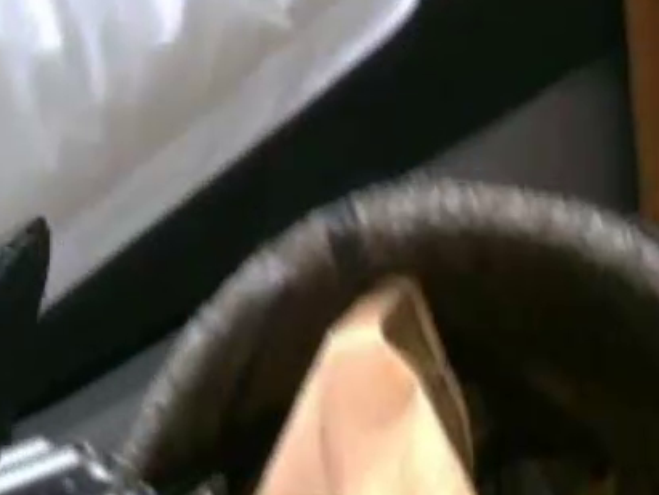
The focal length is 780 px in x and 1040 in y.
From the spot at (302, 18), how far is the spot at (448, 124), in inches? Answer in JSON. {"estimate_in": 7.4}
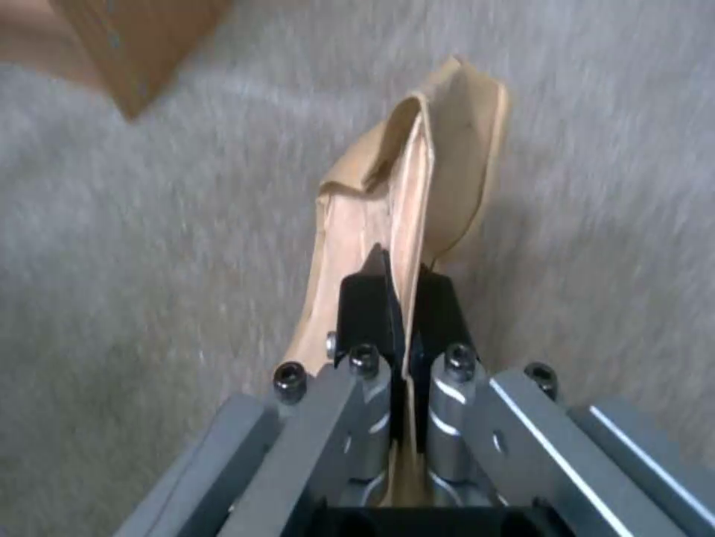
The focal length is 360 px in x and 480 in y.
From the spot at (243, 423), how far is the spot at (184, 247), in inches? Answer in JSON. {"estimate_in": 7.6}
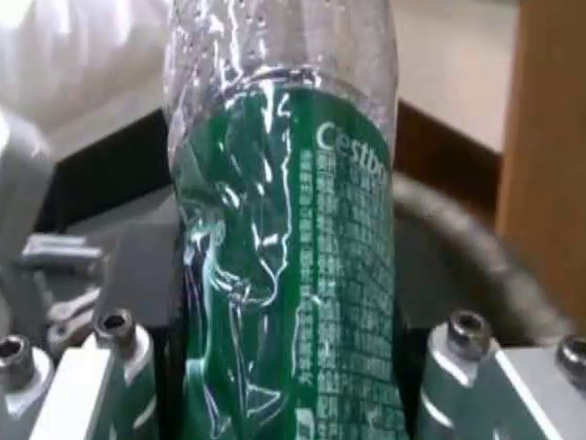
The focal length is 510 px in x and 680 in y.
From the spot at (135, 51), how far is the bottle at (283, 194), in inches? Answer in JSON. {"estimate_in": 26.7}
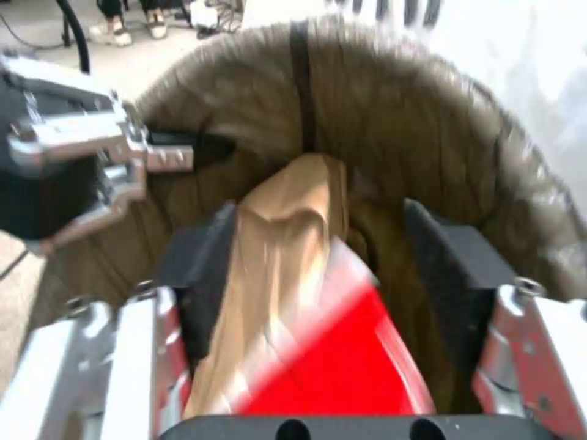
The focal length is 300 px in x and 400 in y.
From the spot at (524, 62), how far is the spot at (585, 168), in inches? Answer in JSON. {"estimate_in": 3.7}
